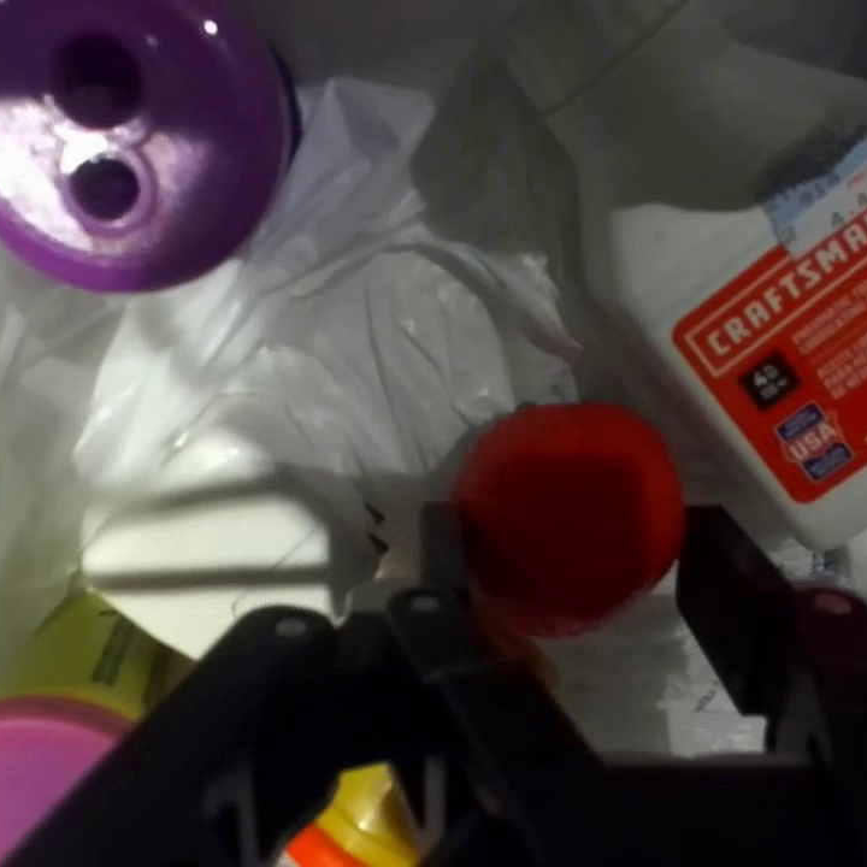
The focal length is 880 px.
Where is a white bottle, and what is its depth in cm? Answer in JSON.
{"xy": [845, 348], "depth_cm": 15.5}
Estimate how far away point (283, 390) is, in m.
0.180
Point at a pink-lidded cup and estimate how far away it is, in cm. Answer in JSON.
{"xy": [12, 783], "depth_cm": 15.3}
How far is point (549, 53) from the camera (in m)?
0.145
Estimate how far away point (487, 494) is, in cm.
16.2
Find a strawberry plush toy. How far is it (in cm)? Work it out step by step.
Position in the image: (593, 482)
Edge pixels: (544, 406), (600, 621)
Size in pixels = √((600 - 544)² + (621 - 406)²) = 222 px
Actual size ≈ 4.1 cm
Depth = focal length · actual size / size in pixels = 880 · 4.1 / 222 = 16.3 cm
